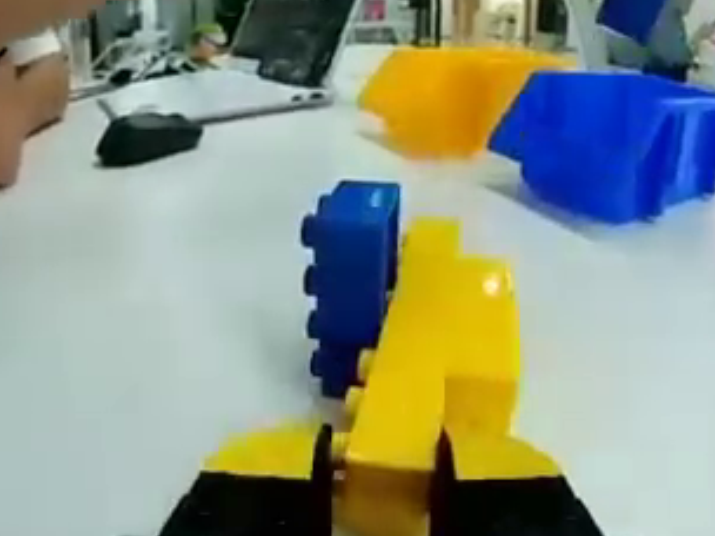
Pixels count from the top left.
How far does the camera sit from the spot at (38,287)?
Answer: 8.2 in.
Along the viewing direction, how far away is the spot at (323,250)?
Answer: 5.3 in.
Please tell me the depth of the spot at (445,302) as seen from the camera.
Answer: 5.7 in.
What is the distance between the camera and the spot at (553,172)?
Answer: 11.1 in.
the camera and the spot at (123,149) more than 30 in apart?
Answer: No.
